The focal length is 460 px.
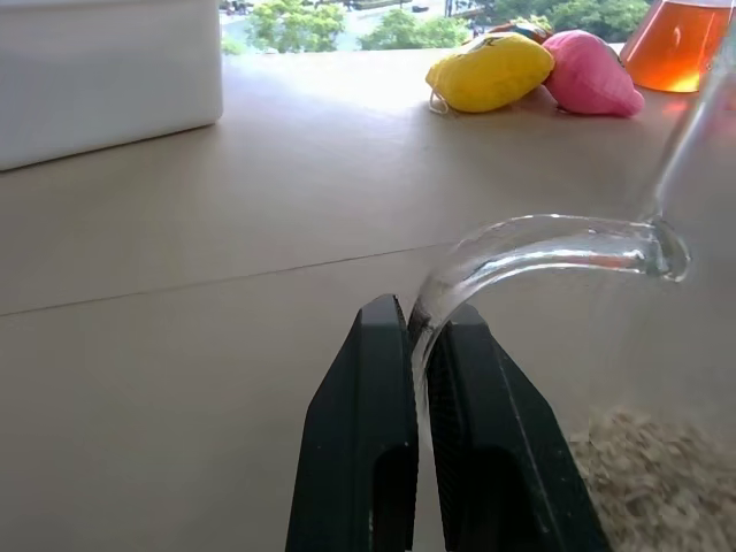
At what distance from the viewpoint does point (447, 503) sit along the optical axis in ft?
0.229

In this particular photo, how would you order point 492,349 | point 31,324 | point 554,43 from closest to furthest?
point 492,349
point 31,324
point 554,43

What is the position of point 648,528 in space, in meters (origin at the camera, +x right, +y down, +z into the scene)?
(0.055, 0.051, 0.091)

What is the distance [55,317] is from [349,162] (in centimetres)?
18.7

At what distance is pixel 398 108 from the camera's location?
38.2cm

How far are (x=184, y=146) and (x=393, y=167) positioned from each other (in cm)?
13.5

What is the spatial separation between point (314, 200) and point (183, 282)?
0.091 meters

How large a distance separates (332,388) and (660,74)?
1.771 feet

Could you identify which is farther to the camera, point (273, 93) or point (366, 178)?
point (273, 93)

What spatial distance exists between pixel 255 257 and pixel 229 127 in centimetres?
16.5

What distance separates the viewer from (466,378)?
69 mm

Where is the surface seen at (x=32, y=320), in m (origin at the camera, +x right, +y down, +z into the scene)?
(-0.122, 0.016, 0.160)

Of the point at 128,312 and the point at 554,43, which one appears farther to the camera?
the point at 554,43

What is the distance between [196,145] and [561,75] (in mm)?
293

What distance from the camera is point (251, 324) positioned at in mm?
164

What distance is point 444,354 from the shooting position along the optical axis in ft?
0.246

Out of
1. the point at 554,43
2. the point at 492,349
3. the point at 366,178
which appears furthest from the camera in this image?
the point at 554,43

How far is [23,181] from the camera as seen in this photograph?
0.239 metres

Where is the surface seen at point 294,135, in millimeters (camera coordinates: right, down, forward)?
(-56, -101, 323)

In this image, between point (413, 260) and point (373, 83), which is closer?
point (413, 260)

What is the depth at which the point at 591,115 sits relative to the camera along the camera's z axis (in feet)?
1.300

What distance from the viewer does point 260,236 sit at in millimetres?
213

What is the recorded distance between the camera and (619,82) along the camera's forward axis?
0.378 m
